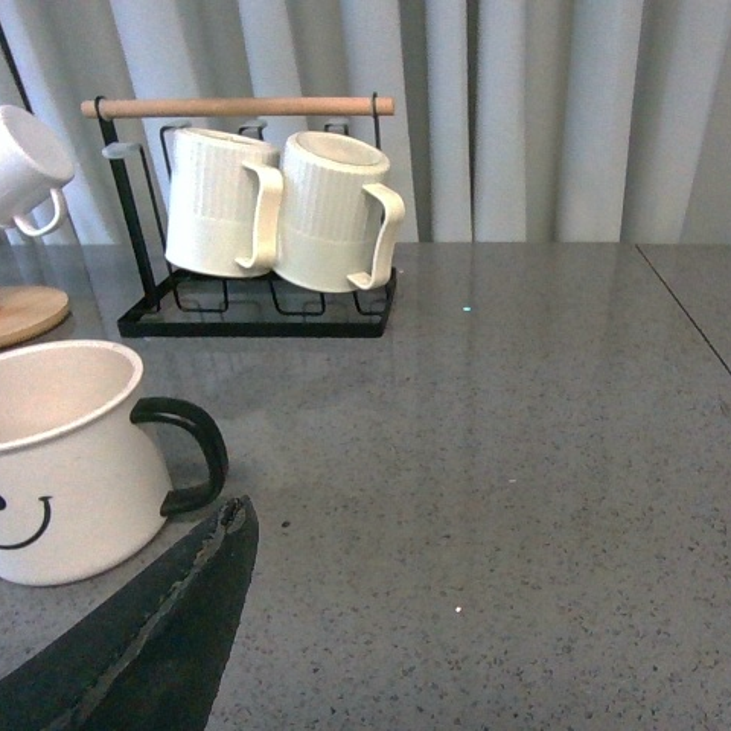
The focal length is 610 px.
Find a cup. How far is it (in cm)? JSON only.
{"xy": [47, 462], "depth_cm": 24.9}
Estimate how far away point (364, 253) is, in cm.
45.3
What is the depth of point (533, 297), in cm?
56.7
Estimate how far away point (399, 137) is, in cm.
66.7
